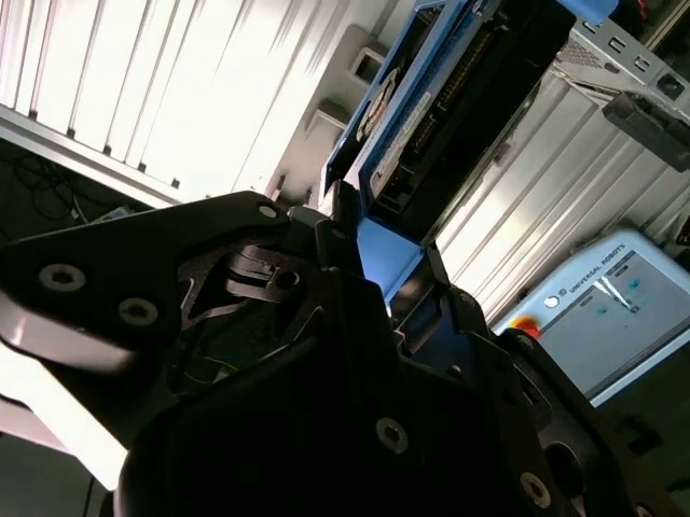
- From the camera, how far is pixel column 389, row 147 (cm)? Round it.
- 15 cm
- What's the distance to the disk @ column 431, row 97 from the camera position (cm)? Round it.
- 13 cm
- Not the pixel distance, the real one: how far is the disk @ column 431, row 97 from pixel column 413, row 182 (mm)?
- 26 mm
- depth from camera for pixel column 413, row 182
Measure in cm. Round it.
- 14 cm
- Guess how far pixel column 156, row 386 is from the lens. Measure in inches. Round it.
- 3 in
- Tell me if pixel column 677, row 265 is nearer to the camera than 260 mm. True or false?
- False
